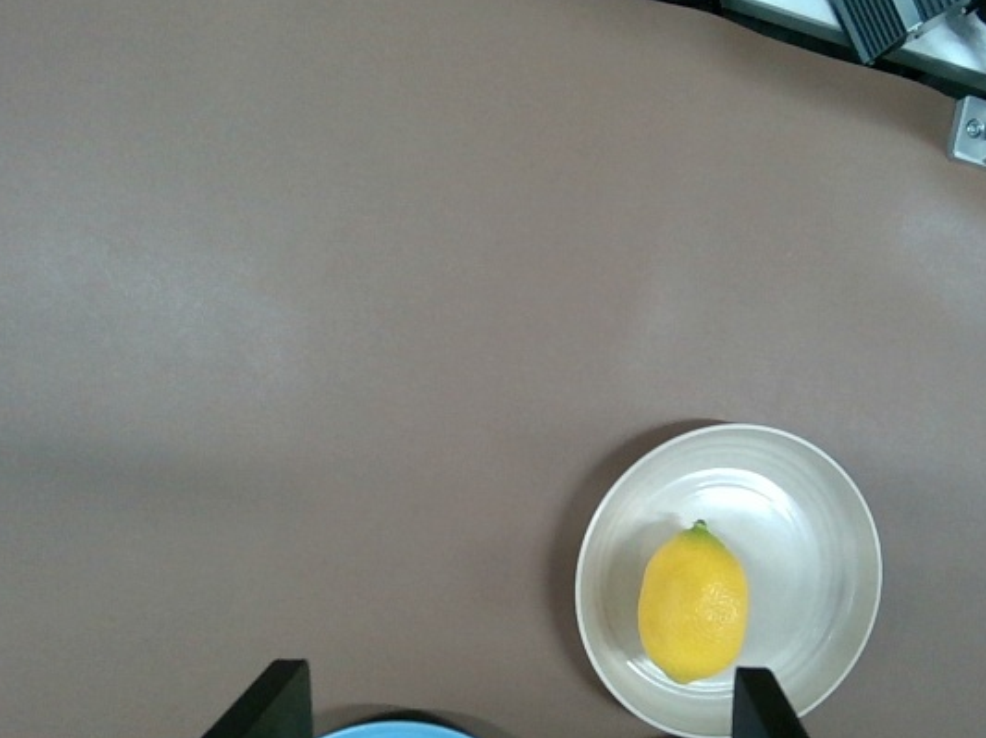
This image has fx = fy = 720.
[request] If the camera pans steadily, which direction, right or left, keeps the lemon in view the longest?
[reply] right
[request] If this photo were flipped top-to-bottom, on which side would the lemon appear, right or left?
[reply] right
